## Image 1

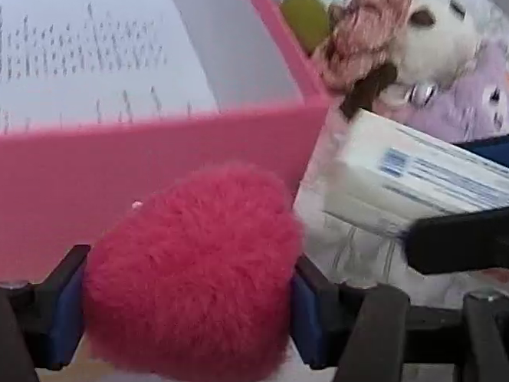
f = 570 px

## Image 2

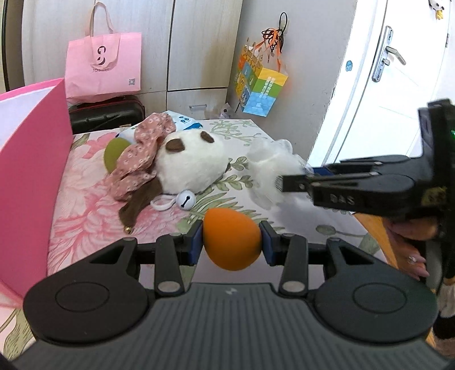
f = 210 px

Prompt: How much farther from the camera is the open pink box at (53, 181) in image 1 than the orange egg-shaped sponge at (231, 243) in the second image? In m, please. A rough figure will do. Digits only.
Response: 0.10

